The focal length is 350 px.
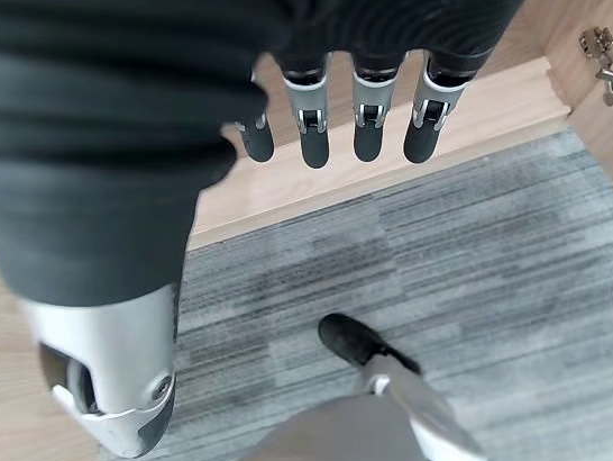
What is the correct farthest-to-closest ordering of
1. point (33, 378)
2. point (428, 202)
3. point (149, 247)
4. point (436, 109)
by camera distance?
point (428, 202) → point (33, 378) → point (436, 109) → point (149, 247)

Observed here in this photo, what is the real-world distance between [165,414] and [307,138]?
127mm

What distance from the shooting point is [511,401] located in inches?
22.09

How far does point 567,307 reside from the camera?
0.58 meters

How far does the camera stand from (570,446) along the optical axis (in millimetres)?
533

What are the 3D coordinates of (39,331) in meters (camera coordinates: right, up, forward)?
(-0.056, -0.021, 0.073)

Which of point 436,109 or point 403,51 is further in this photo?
point 436,109

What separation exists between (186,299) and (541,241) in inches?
25.46

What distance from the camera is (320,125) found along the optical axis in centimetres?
16.0

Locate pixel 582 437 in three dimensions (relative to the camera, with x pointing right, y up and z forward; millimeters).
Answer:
(413, -311, 534)

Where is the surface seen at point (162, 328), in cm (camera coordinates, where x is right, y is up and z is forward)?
(-3.5, -2.4, 8.5)

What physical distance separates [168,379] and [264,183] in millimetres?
574

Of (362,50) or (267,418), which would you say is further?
(267,418)

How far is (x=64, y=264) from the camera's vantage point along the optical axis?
60mm

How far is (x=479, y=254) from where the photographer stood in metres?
0.63

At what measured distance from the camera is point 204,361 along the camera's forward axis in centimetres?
64.7

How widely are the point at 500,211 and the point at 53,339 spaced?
27.36 inches

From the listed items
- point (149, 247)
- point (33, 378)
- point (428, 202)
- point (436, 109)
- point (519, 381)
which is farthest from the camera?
point (428, 202)

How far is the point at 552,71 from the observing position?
1.960 ft

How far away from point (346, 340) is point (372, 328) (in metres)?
0.06

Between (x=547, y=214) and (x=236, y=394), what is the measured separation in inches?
24.70

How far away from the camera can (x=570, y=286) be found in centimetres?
59.2
